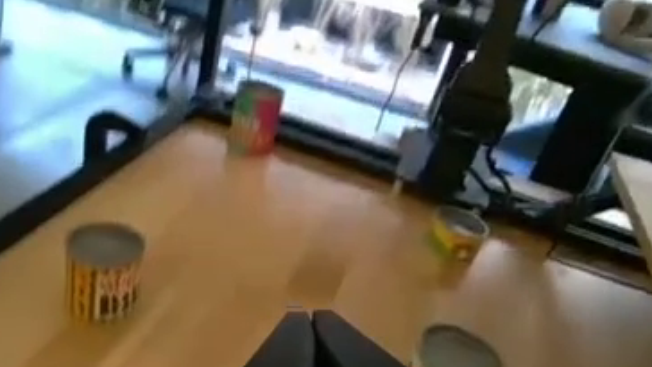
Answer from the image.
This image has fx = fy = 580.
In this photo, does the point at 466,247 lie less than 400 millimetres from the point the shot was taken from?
Nope.
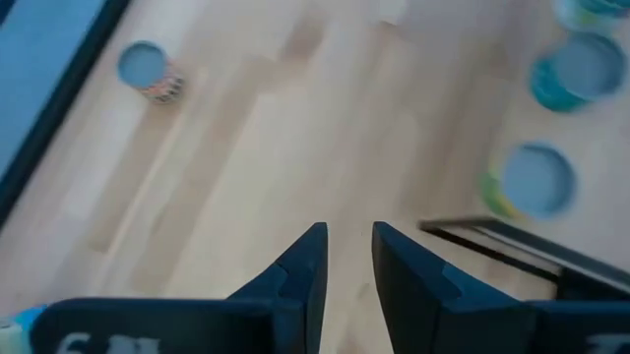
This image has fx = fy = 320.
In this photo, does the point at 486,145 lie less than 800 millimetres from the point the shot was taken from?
Yep.
